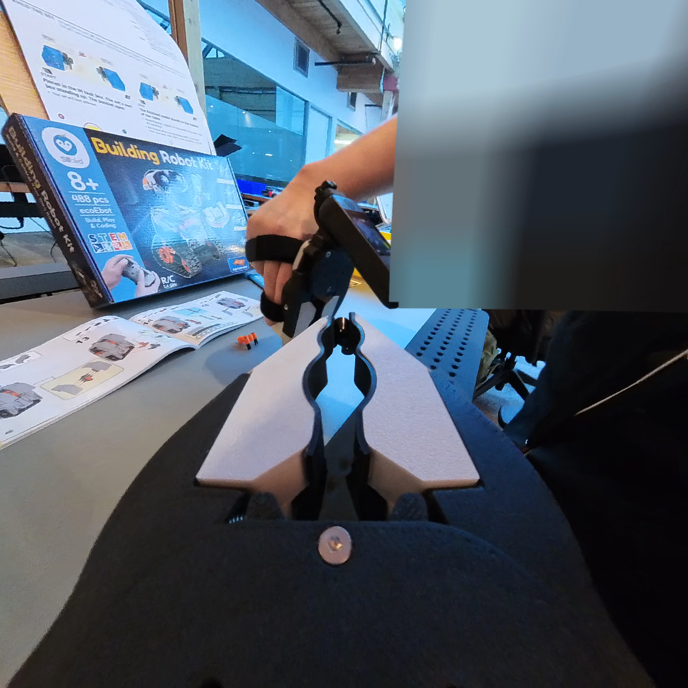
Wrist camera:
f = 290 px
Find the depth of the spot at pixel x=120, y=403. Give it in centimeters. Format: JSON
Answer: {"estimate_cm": 27}
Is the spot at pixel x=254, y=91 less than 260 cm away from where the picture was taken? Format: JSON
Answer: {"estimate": false}
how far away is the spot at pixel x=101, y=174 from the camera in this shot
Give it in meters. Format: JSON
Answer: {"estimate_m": 0.39}
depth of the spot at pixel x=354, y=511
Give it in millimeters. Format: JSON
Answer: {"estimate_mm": 185}
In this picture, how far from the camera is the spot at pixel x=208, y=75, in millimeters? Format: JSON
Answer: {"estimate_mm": 4151}
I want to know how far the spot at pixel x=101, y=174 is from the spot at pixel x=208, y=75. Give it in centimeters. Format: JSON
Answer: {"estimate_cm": 548}
